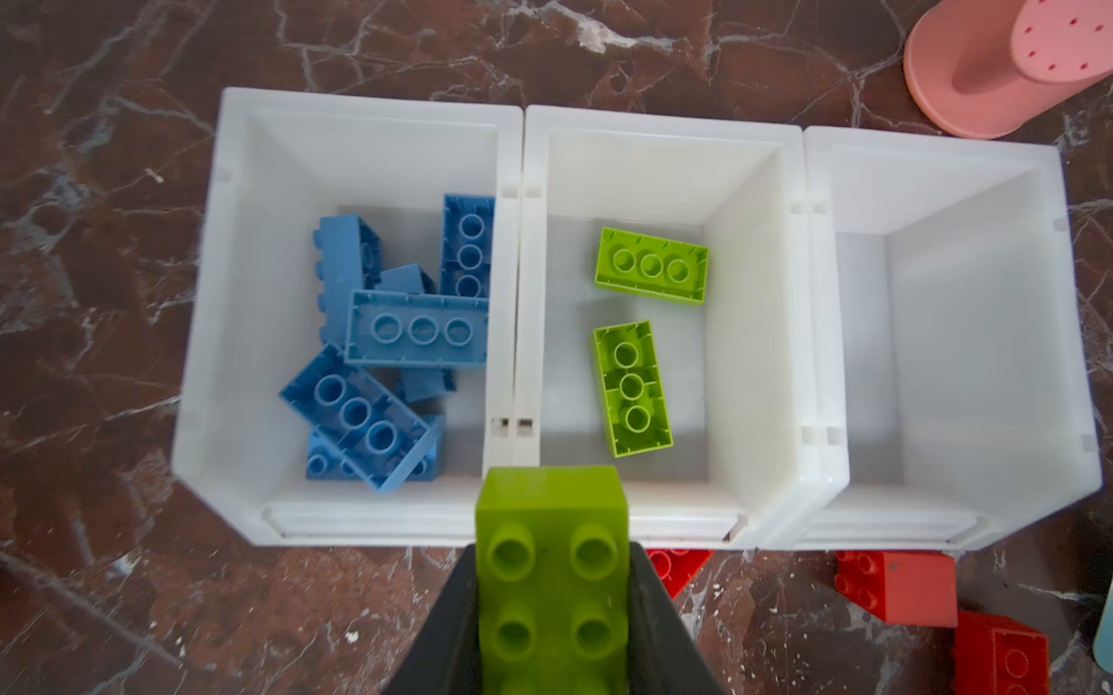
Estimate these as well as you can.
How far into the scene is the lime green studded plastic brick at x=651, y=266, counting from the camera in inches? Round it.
Approximately 9 inches
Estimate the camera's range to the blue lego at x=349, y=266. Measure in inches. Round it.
Approximately 8 inches
